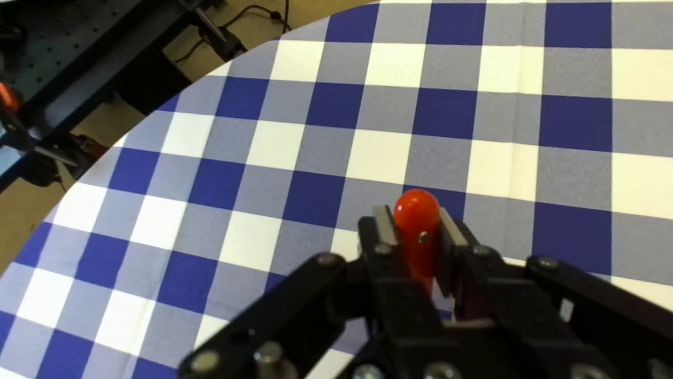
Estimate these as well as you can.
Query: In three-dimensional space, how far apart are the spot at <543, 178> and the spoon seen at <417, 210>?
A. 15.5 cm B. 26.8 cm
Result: A.
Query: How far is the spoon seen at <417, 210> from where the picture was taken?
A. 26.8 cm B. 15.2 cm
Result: B.
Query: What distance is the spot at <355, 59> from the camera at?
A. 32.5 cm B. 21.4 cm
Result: A.
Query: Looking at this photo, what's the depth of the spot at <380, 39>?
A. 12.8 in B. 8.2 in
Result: A.
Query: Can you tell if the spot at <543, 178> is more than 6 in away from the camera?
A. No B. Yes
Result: B.
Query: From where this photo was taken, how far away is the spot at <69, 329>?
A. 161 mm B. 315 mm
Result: B.
